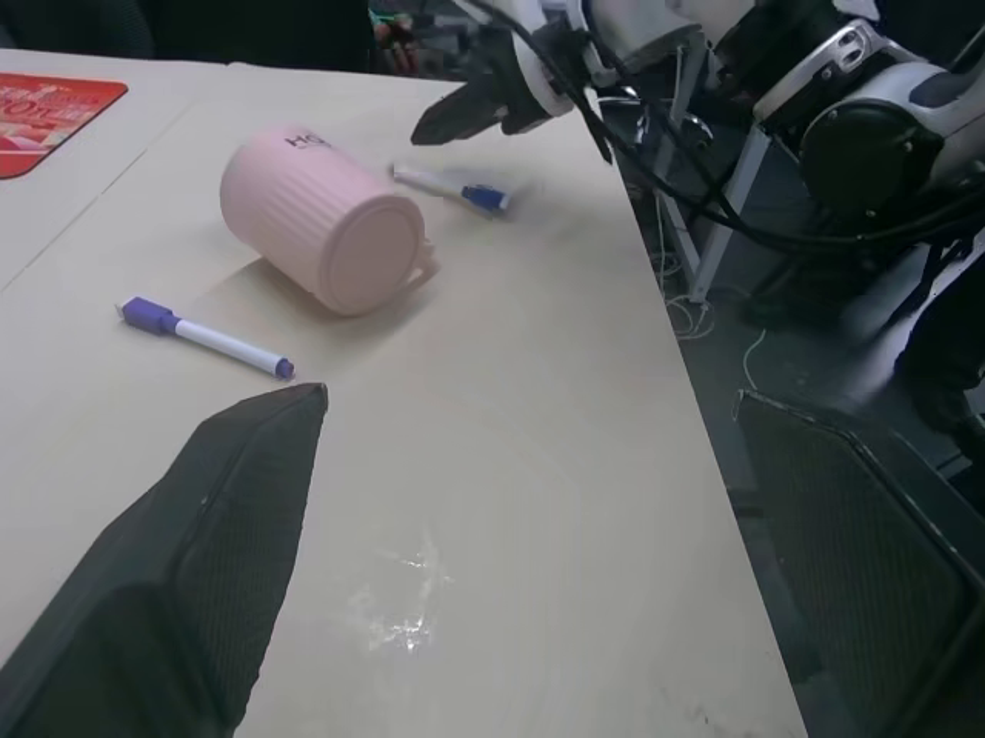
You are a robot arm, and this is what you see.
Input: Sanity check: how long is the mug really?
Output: 11.6 cm.
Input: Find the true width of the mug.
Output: 7.1 cm.
